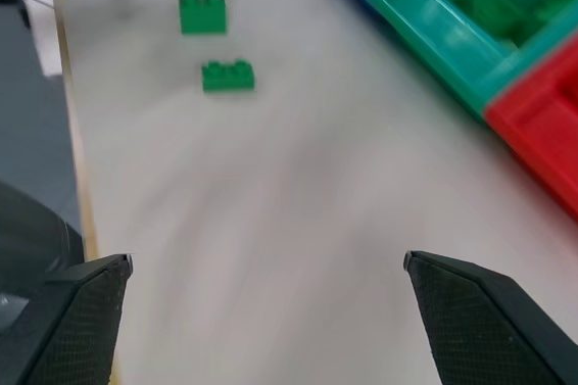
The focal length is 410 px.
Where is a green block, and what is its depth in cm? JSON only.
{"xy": [201, 13], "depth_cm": 27.0}
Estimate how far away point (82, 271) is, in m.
0.08
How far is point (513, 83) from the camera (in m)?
0.20
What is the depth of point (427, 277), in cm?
9.4
